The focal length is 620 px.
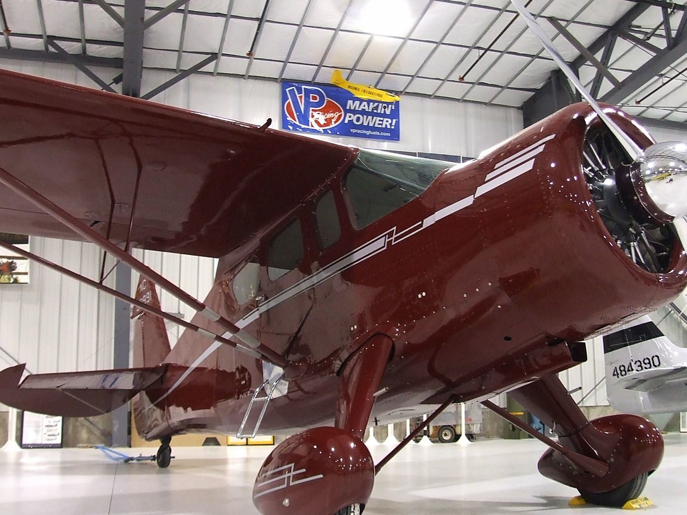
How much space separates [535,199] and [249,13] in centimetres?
1184

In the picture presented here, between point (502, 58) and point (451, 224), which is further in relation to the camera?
point (502, 58)

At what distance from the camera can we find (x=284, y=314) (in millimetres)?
4602

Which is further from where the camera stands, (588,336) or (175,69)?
(175,69)

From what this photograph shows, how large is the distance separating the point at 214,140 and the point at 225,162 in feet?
0.74

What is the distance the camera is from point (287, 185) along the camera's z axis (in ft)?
14.4

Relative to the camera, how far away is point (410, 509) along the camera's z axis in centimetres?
423

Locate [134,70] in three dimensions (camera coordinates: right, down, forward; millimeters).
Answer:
(-4425, -3952, 13425)

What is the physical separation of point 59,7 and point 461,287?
41.5 ft

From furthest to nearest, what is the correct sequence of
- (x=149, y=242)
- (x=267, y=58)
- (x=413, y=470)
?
(x=267, y=58)
(x=413, y=470)
(x=149, y=242)

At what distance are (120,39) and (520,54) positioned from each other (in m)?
9.34

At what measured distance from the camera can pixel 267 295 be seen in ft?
15.9

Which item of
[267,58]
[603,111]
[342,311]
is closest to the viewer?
[603,111]

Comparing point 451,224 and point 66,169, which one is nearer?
point 451,224

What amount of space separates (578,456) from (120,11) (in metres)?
12.4

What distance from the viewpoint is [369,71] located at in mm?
15590

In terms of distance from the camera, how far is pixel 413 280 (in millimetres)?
3507

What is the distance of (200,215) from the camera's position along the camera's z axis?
479cm

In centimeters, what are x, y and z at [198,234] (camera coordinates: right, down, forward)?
(-118, -19, 512)

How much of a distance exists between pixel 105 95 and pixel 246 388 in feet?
9.06

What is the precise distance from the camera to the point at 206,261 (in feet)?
52.2

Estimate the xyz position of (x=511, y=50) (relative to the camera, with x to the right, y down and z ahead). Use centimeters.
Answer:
(408, -502, 1505)

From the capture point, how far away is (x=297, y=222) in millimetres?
4551
